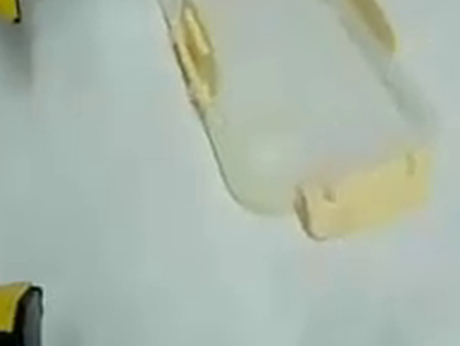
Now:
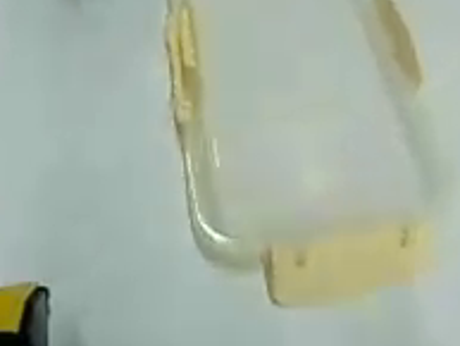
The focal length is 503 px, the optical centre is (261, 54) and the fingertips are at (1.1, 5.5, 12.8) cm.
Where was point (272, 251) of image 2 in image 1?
[304, 192]
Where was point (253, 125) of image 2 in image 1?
[261, 96]
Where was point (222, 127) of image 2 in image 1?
[235, 102]
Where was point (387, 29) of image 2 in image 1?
[359, 10]
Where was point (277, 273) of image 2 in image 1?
[311, 209]
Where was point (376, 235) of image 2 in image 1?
[388, 166]
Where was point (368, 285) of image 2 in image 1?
[386, 210]
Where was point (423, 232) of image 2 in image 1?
[422, 162]
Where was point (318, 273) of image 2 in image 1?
[344, 205]
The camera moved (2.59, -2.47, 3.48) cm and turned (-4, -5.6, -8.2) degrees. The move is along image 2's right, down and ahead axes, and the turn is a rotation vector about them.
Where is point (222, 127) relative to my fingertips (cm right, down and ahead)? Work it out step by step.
Same point in image 1: (235, 102)
Lens distortion: small
Without the rotation = (235, 102) rotated by (4, 5.6, 8.2) degrees = (280, 66)
Disparity in y = 66 − 127 = -61 px
Pixels from centre = 66 − 54 = 12 px
Depth = (focal length × move down − pixels from centre × move ahead) ÷ disparity = (503 × (-2.47) − 12 × 3.48) ÷ (-61) = (-1242.41 − 41.76) ÷ (-61) = -1284.17 ÷ (-61) = 21.1 cm
Right of the camera = (x − centre x) × depth ÷ focal length = (222 − 261) × 21.1 ÷ 503 = -1.6 cm
Down from the camera = (y − centre y) × depth ÷ focal length = (127 − 54) × 21.1 ÷ 503 = 3.1 cm
Offset = (right, down, depth) − fingertips = (-1.6, 3.1, 21.1) − (1.1, 5.5, 12.8) = (-2.7, -2.4, 8.3) cm
Between the fingers? no
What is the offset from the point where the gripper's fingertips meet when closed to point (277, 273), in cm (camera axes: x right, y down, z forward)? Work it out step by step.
Same point in image 1: (311, 209)
Lens distortion: too large to triangulate
Depth by eye ≈ 16.6 cm
Right of the camera ≈ 0.6 cm
Down from the camera ≈ 7.7 cm
Offset = (right, down, depth) − fingertips = (0.6, 7.7, 16.6) − (1.1, 5.5, 12.8) = (-0.5, 2.2, 3.8) cm
Between the fingers? no
